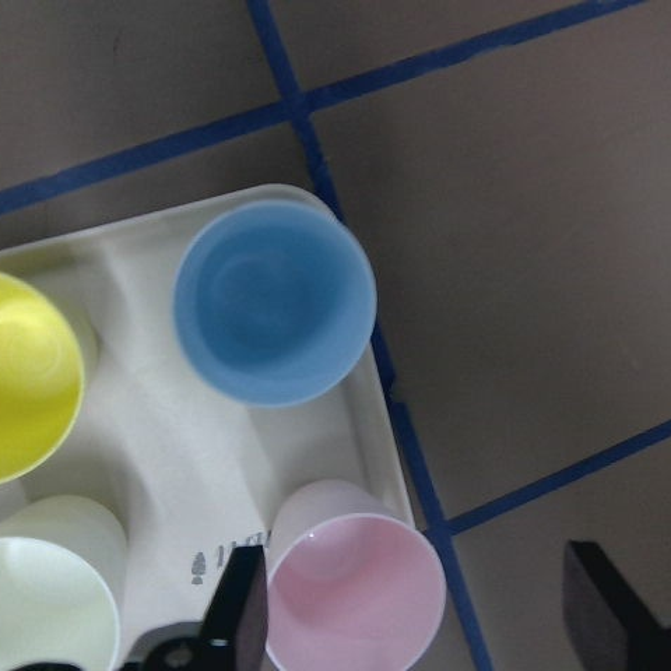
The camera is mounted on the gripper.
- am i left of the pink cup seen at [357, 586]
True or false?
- False.
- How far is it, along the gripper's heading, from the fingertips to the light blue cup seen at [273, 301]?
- Roughly 17.1 cm.
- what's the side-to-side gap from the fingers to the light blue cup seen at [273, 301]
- Maybe 5.9 cm to the left.
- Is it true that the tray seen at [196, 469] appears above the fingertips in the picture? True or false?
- True.
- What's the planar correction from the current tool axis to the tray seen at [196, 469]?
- Aligning the claw with the tray seen at [196, 469] in the tool frame takes 9.8 cm to the left and 2.7 cm down.
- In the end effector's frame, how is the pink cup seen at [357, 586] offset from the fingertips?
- It's 1.7 cm to the left, 9.1 cm down and 16.7 cm forward in the gripper's frame.
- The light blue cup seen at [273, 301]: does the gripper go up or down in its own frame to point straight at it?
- You'd move up.
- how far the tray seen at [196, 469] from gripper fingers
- Close to 19.2 cm.
